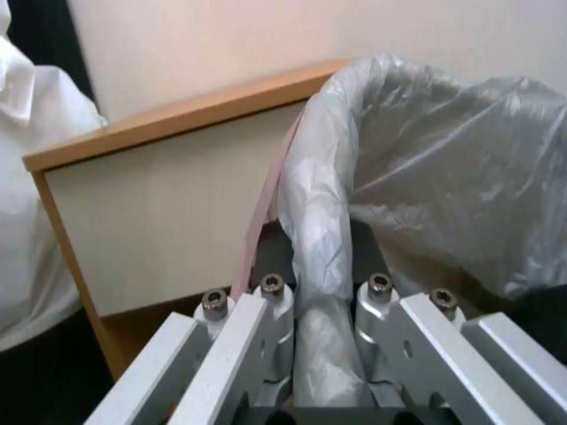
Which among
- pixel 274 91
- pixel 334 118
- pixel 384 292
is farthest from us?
pixel 274 91

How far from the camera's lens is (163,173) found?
306 millimetres

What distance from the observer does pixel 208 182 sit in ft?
1.021

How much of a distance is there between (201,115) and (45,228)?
0.244 m

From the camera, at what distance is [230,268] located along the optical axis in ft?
1.143

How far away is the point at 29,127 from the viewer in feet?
1.314

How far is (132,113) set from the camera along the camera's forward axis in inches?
24.14

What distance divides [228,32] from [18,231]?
42.6cm

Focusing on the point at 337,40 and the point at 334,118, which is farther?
the point at 337,40

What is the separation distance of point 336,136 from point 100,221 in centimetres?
30.5

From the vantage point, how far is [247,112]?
28.7 centimetres

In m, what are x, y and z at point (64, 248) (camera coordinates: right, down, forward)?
(-0.255, 0.032, 0.332)

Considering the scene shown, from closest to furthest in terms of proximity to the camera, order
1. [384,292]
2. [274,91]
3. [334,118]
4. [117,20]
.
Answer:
1. [384,292]
2. [334,118]
3. [274,91]
4. [117,20]

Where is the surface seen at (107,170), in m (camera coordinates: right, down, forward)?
(-0.186, -0.033, 0.304)

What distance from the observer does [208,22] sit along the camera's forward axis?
571mm

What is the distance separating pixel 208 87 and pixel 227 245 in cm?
36.1

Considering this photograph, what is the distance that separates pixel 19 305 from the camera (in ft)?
1.063

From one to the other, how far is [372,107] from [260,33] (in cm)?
50.5

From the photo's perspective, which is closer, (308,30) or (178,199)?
(178,199)

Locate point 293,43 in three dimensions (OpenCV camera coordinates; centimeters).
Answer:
(1.8, -25.8, 58.7)

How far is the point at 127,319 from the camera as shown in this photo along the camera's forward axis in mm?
421

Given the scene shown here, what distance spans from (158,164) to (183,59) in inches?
13.94
